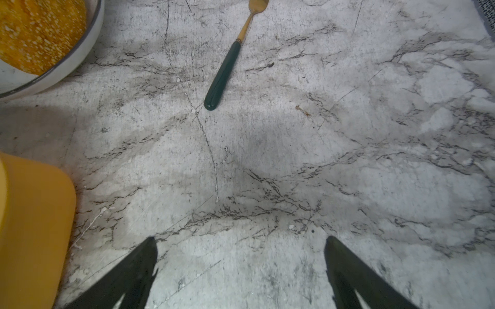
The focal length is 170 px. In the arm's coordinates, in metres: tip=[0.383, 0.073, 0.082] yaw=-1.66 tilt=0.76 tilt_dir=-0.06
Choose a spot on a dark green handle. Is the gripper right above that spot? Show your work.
Dark green handle: pixel (223, 78)
Where the gripper would land: (243, 231)
Gap right in the picture ≈ -0.023 m
Gap up in the picture ≈ 0.148 m
Picture right, in the arm's axes = (cos(yaw), sin(yaw)) = (cos(-1.66), sin(-1.66)) = (-0.089, -0.996)
Picture up, in the arm's axes = (-sin(yaw), cos(yaw)) = (0.996, -0.089)
Move = gap right × picture right + gap up × picture up = -0.023 × (-0.089, -0.996) + 0.148 × (0.996, -0.089) = (0.149, 0.010) m
Goal = tip + move = (0.383, 0.073) + (0.149, 0.010) = (0.532, 0.083) m
Length of the move = √(0.149² + 0.010²) = 0.149 m
Lined up (within 0.02 m)? 0.149 ≥ 0.02, so no
